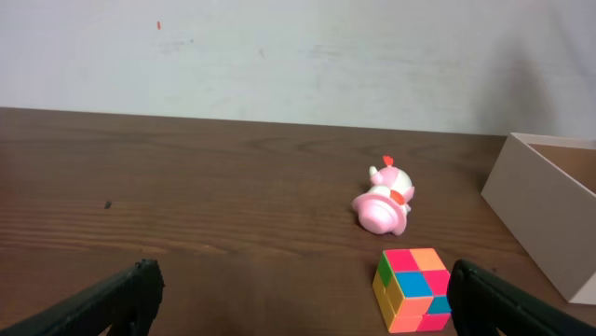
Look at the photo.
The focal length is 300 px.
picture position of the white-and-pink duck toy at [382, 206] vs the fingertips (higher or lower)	higher
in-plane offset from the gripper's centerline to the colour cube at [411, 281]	right by 9.1 centimetres, then down by 11.7 centimetres
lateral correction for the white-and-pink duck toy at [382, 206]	right
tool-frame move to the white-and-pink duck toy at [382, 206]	right by 9.2 centimetres, then down by 11.6 centimetres, then forward by 21.6 centimetres
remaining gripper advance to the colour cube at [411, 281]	10.9 centimetres
